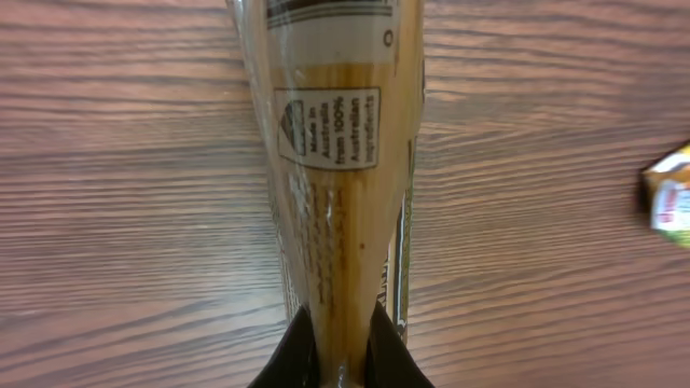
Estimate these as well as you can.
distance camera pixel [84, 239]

18.6 cm, roughly.

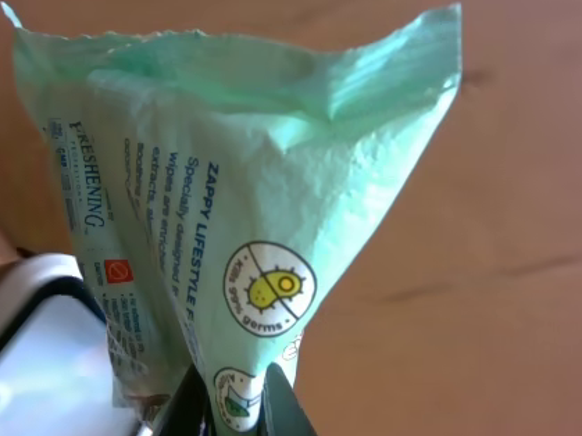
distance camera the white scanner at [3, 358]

12.1 cm, roughly.

